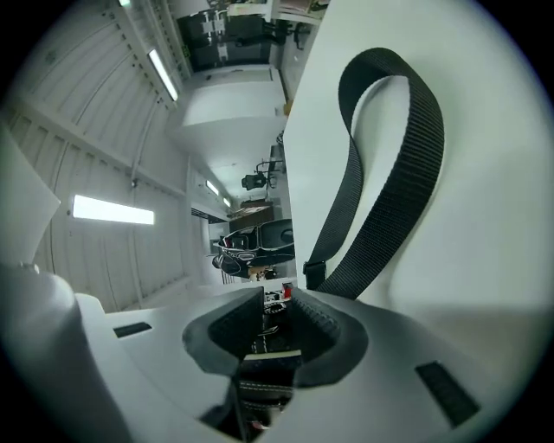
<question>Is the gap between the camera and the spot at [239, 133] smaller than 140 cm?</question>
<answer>no</answer>
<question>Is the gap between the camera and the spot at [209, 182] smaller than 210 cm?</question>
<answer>no</answer>
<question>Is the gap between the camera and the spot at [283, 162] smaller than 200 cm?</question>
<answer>no</answer>
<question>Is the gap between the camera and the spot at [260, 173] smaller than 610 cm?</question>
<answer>yes</answer>
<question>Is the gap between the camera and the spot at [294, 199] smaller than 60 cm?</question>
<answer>yes</answer>
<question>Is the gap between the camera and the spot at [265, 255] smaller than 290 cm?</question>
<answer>yes</answer>
